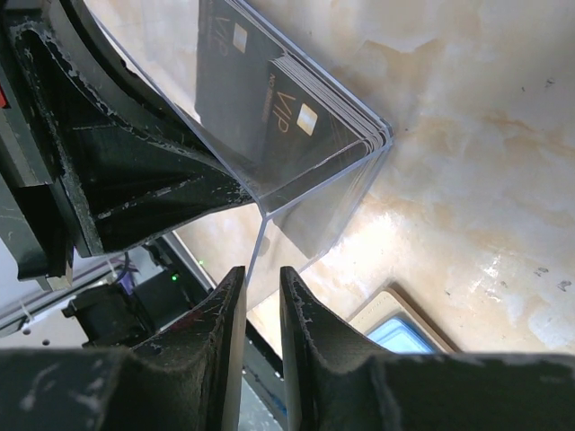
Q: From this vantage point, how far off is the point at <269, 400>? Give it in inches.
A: 17.8 in
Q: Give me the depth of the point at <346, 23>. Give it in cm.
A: 13.6 cm
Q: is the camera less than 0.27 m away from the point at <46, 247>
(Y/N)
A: Y
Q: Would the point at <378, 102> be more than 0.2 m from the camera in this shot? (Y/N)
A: N
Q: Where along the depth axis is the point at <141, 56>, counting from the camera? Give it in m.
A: 0.288 m
